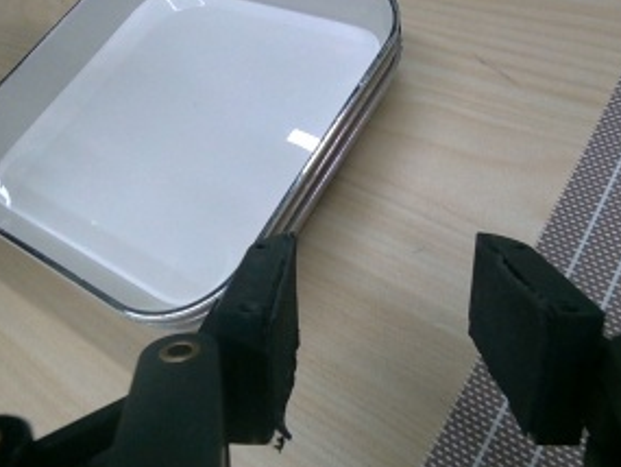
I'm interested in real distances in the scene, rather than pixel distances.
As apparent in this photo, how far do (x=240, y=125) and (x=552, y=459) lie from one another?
0.17 meters

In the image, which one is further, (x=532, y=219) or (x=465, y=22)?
(x=465, y=22)

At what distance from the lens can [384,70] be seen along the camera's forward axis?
173mm

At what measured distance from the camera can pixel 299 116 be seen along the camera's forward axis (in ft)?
0.65

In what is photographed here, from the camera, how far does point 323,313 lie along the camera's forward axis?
0.16 meters

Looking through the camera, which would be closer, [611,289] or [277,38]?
[611,289]

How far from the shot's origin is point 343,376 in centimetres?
15.0

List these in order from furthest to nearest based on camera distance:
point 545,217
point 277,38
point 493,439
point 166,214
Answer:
1. point 277,38
2. point 166,214
3. point 545,217
4. point 493,439

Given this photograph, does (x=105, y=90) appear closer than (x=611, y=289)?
No

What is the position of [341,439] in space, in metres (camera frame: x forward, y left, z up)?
(0.142, -0.009, -0.062)

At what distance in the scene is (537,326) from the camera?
2.71 inches

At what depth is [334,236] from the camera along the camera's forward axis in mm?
173

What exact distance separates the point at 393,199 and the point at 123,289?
0.348 feet

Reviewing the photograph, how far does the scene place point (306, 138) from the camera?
0.628ft

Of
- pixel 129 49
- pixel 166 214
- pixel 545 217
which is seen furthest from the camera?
pixel 129 49

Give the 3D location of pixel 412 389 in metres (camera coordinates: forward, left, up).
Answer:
(0.143, -0.031, -0.048)

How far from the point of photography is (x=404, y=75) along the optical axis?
0.651 ft

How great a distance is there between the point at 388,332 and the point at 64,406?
11.6cm

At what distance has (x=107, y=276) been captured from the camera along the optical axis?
0.19 m

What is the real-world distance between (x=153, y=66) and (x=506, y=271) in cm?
20.9

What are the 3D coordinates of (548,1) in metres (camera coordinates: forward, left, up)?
(0.197, -0.102, 0.100)

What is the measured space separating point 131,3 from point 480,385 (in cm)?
24.0

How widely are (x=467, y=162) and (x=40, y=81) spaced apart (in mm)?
195
